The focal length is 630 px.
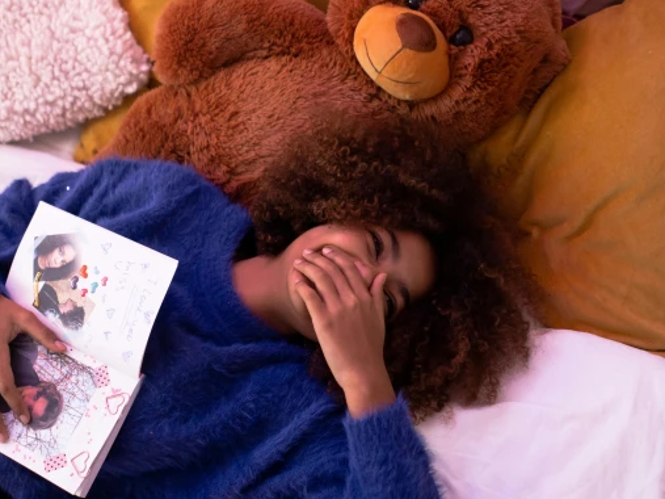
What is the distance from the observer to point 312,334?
869 mm

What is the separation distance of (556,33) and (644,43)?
0.37ft

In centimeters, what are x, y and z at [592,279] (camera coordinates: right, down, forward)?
(36, 4, 89)

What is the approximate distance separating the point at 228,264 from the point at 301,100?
264mm

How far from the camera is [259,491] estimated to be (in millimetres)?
811

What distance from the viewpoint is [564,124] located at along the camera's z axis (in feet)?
2.96

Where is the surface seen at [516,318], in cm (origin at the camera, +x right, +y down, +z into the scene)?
(26, 10, 89)

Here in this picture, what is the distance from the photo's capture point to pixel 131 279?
743 mm

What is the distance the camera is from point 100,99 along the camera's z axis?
106cm

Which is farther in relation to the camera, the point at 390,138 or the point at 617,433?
the point at 390,138

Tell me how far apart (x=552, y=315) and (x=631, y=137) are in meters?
0.26

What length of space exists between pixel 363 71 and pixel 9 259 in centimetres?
56

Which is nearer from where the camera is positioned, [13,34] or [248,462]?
[248,462]

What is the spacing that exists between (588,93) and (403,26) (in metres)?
0.28

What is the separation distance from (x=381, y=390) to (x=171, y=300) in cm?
31

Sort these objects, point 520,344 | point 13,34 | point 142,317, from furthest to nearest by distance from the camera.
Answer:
point 13,34 > point 520,344 > point 142,317

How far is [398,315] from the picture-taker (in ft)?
3.05

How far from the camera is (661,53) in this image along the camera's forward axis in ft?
2.82

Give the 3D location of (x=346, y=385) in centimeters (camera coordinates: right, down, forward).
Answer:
(2, 17, 77)

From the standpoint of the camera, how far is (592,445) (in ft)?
2.54

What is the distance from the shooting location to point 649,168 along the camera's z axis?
84cm

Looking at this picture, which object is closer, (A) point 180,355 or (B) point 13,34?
(A) point 180,355

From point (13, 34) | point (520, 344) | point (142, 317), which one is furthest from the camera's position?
point (13, 34)
